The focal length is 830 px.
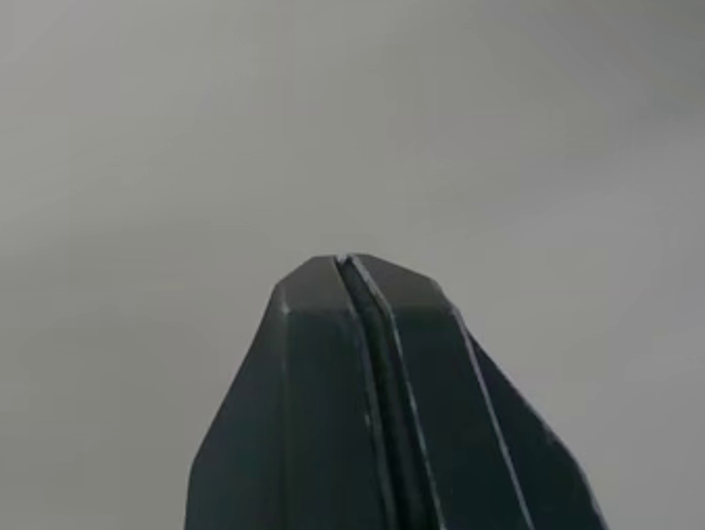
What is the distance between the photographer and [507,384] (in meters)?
0.072

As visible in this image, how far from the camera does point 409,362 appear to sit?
70mm

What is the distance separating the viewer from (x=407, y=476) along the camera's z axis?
6.2 centimetres

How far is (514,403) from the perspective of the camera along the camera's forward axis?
71 millimetres

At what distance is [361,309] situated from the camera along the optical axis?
2.97 inches
